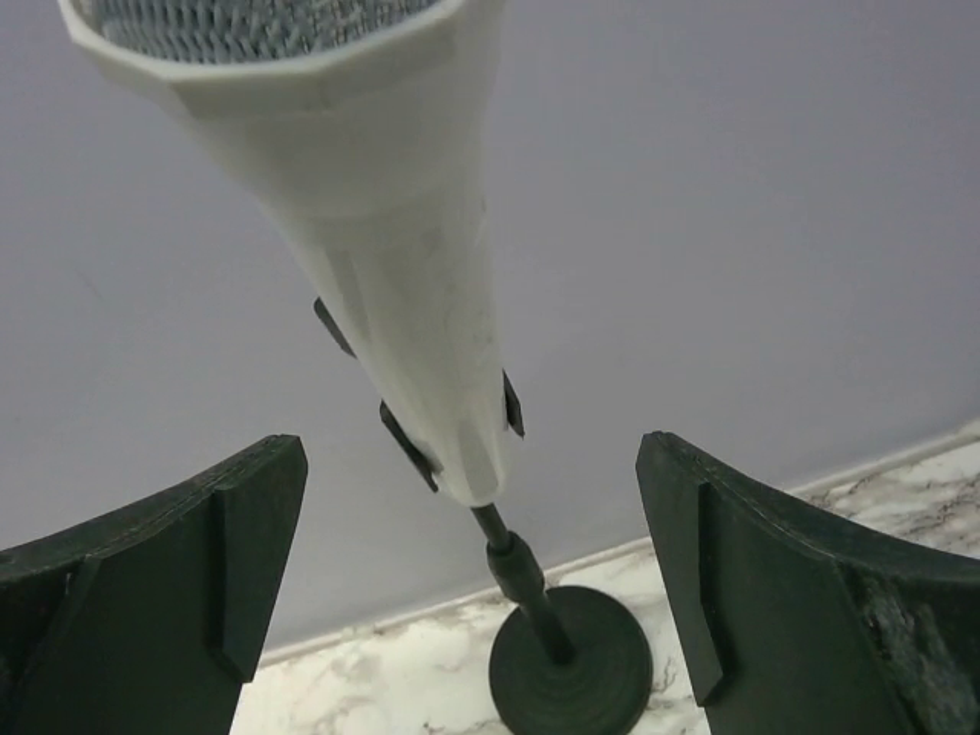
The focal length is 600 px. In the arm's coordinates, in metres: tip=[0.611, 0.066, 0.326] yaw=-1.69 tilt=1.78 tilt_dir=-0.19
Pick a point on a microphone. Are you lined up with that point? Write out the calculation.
Microphone: pixel (383, 230)
Going straight down, the gripper lands at: (469, 450)
Gap right in the picture ~ 0.015 m (as if seen from straight overhead; perspective puts the point's pixel left of the landing spot)
Gap up in the picture ~ -0.030 m (as if seen from straight overhead; perspective puts the point's pixel above the landing spot)
Picture right, in the arm's axes = (cos(yaw), sin(yaw)) = (cos(-1.69), sin(-1.69)) = (-0.119, -0.993)
Picture up, in the arm's axes = (-sin(yaw), cos(yaw)) = (0.993, -0.119)
Move = gap right * picture right + gap up * picture up = 0.015 * (-0.119, -0.993) + (-0.030) * (0.993, -0.119) = (-0.032, -0.011) m
Goal = tip + move = (0.611, 0.066) + (-0.032, -0.011) = (0.579, 0.055) m
Distance to move = sqrt((-0.032)**2 + (-0.011)**2) = 0.034 m
Lined up (within 0.02 m)? 0.034 >= 0.02, so no
